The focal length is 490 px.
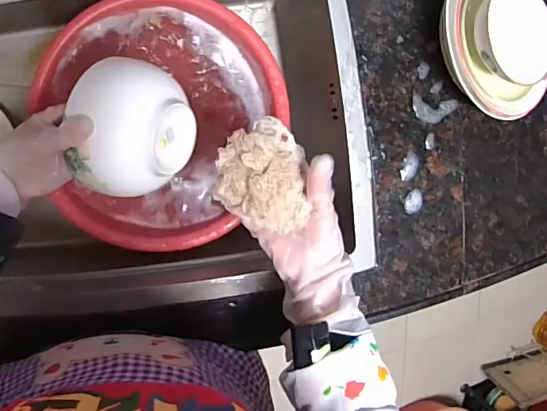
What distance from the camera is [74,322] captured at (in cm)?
49.8

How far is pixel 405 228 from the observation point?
0.57m

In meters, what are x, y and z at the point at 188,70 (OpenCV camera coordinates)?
(-0.109, -0.173, 0.604)

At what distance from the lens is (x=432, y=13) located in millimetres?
544

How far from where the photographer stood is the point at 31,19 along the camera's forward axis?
1.957 feet

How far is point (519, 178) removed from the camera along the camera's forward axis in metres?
0.61

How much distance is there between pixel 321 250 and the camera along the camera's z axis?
0.47m

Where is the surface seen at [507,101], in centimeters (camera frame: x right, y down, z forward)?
(28.0, -10.4, 51.7)

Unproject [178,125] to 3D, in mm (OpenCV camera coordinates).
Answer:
(-98, -82, 490)

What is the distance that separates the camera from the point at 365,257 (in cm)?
56.9

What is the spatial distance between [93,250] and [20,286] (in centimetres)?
30.3

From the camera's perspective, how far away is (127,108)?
44.2 centimetres

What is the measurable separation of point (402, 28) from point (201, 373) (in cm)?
42.7

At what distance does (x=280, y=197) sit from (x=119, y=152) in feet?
0.52

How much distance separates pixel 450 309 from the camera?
4.808 feet
